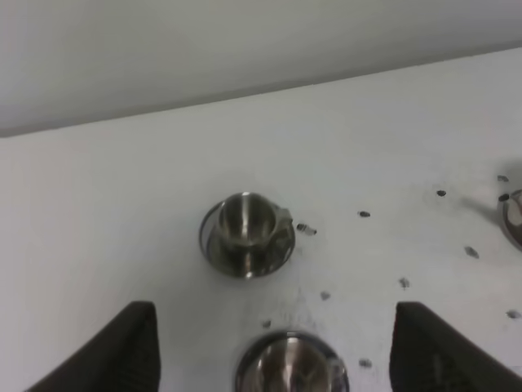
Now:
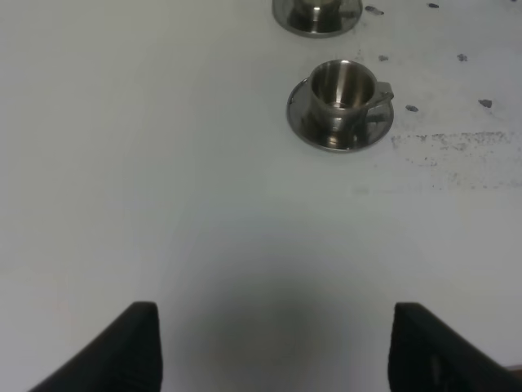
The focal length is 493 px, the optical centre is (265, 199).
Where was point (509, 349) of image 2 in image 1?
out of view
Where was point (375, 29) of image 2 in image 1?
[311, 256]
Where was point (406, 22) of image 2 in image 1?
[341, 242]
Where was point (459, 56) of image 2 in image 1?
[401, 281]
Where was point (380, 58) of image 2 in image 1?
[322, 296]
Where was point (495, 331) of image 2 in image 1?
out of view
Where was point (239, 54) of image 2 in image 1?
[171, 314]
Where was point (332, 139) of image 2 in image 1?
out of view
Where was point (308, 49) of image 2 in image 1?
[246, 295]
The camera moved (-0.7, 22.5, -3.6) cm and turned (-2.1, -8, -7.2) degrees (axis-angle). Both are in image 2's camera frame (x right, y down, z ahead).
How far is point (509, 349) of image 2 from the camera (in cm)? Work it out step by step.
Match in image 1: out of view, so can't triangulate
Depth ≈ 34.5 cm
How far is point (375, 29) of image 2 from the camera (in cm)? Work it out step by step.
Match in image 1: (311, 256)
Lens distortion: small
Without the rotation = (311, 256) rotated by (2.1, 8, 7.2) degrees = (375, 249)
Shift in y = 249 − 29 = 220 px
Pixels from centre = 249 − 199 = 50 px
Depth = (focal length × move down − pixels from centre × move ahead) / shift = (493 × 22.5 − 50 × (-3.6)) / 220 = (11092.5 − (-180)) / 220 = 11272.5 / 220 = 51.2 cm
